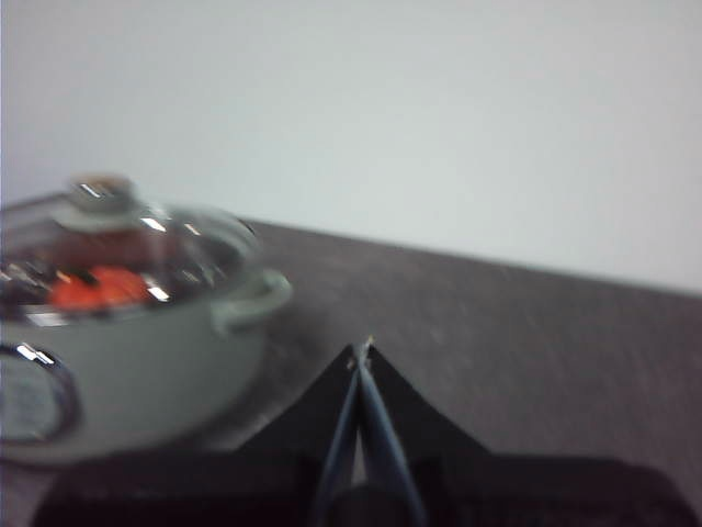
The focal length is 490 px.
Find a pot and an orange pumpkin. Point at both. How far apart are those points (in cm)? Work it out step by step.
Pot: pixel (133, 363), depth ≈ 32.6 cm
Orange pumpkin: pixel (100, 288), depth ≈ 40.2 cm
Offset across the image ≈ 7.7 cm
Depth offset = 40.2 - 32.6 = 7.6 cm
Straight-line distance = √(offset across the image² + depth offset²) = √(7.7² + 7.6²) = 10.8 cm
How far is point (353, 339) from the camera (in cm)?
55.5
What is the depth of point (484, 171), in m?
0.768
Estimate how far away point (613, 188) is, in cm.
71.5
